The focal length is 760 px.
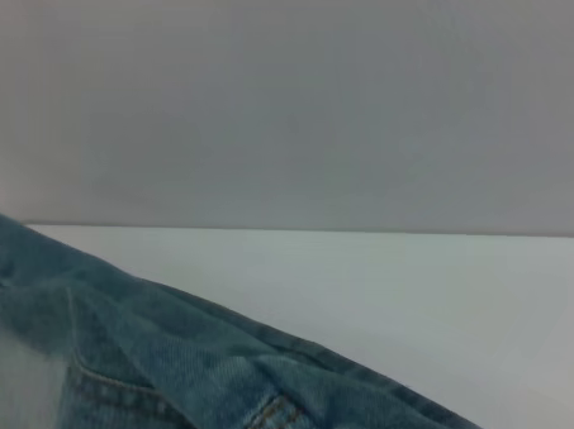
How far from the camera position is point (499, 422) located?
12.38 inches

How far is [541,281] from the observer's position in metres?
0.373

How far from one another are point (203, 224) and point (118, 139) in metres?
0.085

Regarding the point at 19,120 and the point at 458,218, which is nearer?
the point at 458,218

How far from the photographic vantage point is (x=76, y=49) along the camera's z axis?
0.509m

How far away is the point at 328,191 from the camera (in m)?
0.472

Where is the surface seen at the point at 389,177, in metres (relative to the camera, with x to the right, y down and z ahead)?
(0.059, -0.021, 0.439)

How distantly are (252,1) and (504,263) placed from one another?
19.1cm

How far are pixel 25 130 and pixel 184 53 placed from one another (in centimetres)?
20.4

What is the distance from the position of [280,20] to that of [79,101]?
0.199 meters

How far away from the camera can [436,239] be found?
43.5 cm

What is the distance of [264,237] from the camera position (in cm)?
51.6

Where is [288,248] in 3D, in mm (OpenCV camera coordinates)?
(1, 22, 491)

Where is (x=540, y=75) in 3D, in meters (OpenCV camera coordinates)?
(0.118, -0.065, 0.353)

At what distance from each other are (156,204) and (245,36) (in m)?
0.197

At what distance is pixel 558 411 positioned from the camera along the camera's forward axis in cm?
30.7

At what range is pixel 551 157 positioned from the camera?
1.234 feet

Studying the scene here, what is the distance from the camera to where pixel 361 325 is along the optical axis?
399 millimetres

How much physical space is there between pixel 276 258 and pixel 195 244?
3.14 inches

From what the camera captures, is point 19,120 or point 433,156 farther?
point 19,120
